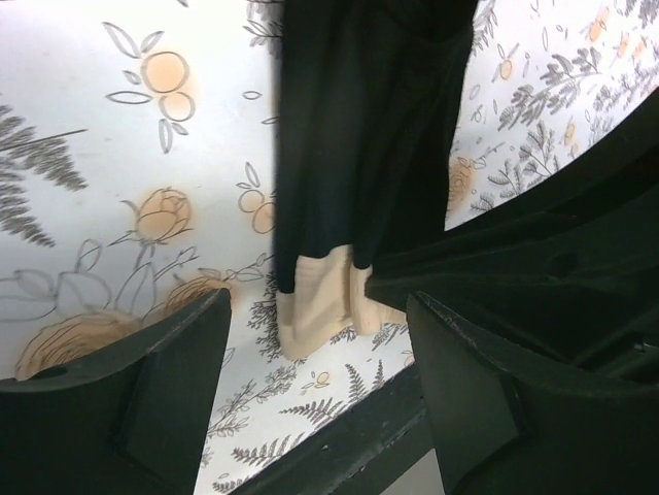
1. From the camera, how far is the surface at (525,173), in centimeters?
Approximately 25.9 cm.
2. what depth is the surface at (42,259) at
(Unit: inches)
Approximately 4.6 in.
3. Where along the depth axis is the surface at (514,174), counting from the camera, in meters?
Approximately 0.252 m.
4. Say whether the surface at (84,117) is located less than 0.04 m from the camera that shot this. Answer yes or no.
No.
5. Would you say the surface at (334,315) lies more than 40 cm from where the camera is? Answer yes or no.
No.
